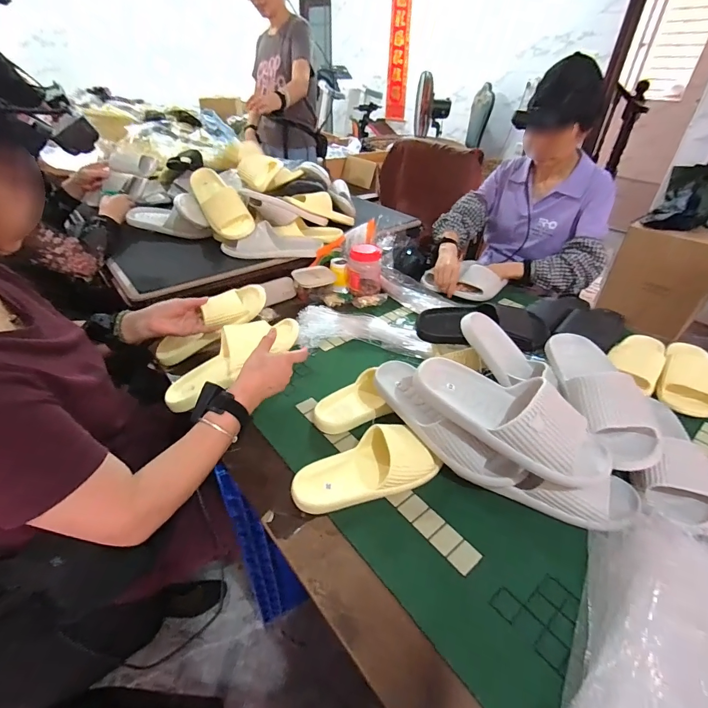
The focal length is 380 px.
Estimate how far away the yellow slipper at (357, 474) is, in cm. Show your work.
Edge pixels: (292, 499), (436, 458)
True span parallel to the image plane ≈ 22.6 cm
Apparent span = √((436 − 292)² + (499 − 458)²) = 150 px
Depth = focal length × true span / apparent span = 380 × 22.6 / 150 = 57.3 cm
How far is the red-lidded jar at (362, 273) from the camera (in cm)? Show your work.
Edge pixels: (365, 244), (363, 296)
True span parallel to the image plane ≈ 14.7 cm
Apparent span = √((365 − 363)² + (296 − 244)²) = 52 px
Depth = focal length × true span / apparent span = 380 × 14.7 / 52 = 107.4 cm
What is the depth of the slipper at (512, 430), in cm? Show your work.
Edge pixels: (429, 358), (609, 478)
True span parallel to the image plane ≈ 30.3 cm
Apparent span = √((609 − 429)² + (478 − 358)²) = 216 px
Depth = focal length × true span / apparent span = 380 × 30.3 / 216 = 53.3 cm
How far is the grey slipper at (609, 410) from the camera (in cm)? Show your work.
Edge pixels: (561, 334), (652, 466)
True span parallel to the image plane ≈ 26.1 cm
Apparent span = √((652 − 561)² + (466 − 334)²) = 160 px
Depth = focal length × true span / apparent span = 380 × 26.1 / 160 = 62.0 cm
